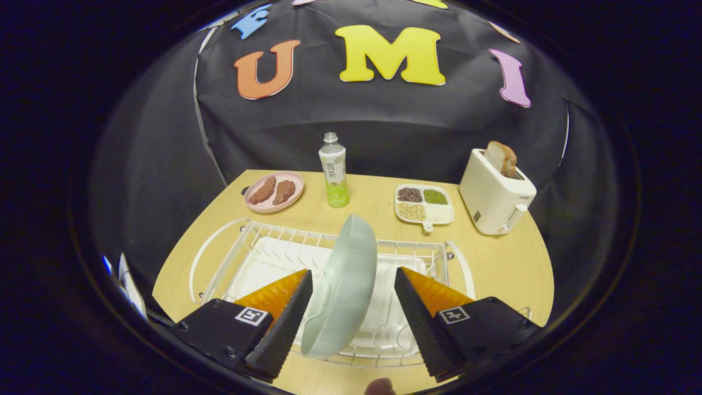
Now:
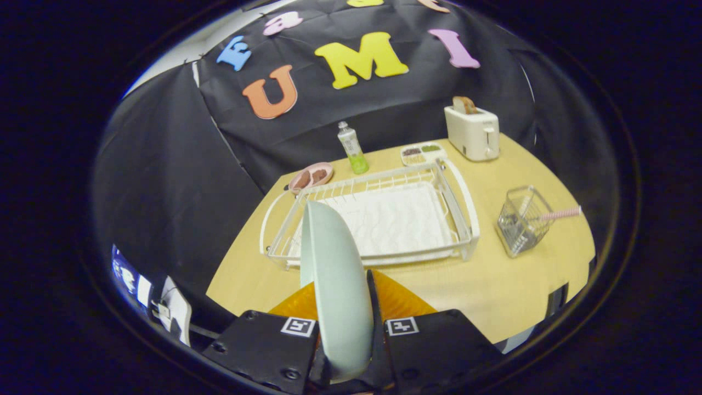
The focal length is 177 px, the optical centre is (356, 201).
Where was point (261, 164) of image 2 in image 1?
[230, 148]
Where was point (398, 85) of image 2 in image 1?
[424, 99]
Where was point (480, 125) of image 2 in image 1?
[515, 199]
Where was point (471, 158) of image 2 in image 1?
[481, 229]
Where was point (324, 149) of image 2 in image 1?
[302, 152]
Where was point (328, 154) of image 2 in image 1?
[304, 159]
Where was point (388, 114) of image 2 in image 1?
[396, 131]
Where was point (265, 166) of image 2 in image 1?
[233, 151]
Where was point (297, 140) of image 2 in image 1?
[274, 133]
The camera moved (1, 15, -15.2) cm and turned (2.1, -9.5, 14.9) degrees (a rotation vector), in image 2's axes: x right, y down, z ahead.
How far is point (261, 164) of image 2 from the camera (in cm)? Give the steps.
Same point in image 1: (230, 148)
Lens distortion: too large to triangulate
Depth ≈ 93.9 cm
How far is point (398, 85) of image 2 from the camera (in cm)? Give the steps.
Same point in image 1: (424, 99)
Lens distortion: too large to triangulate
Depth ≈ 57.0 cm
